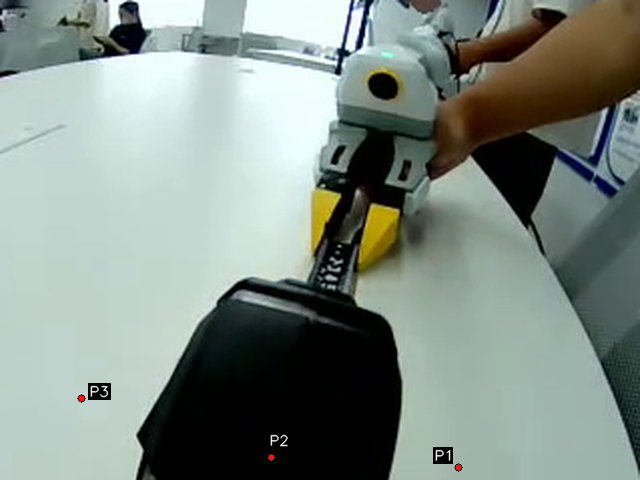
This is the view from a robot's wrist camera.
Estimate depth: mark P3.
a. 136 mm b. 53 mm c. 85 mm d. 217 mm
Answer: a
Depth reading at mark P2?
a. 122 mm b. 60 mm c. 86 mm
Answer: b
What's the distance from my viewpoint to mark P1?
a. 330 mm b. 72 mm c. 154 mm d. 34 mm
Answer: c
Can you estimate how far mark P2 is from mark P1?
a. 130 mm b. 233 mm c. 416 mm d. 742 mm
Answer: a
